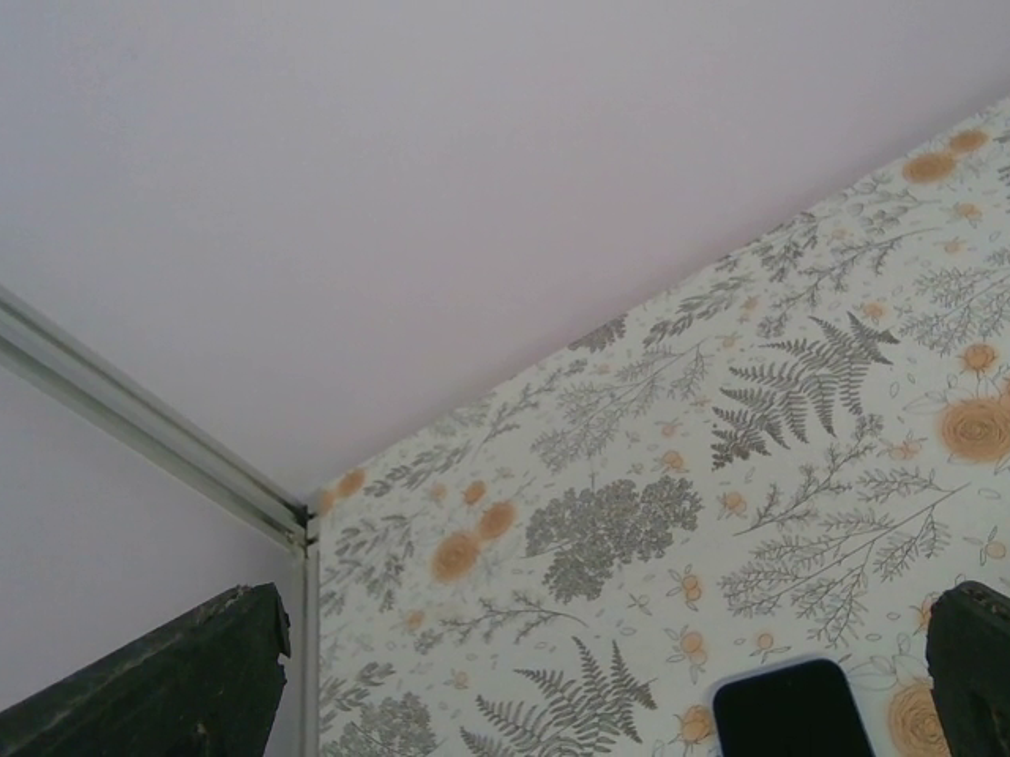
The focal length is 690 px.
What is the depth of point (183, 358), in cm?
53.0
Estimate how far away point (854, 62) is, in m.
0.536
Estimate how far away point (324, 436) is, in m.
0.613
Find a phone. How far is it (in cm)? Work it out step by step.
Position in the image: (786, 713)
Opposite edges: (714, 708), (856, 708)
Span in the image = 856 - 714 = 142 px
True span ≈ 7.2 cm
Depth = focal length × true span / span in the image = 690 × 7.2 / 142 = 35.0 cm
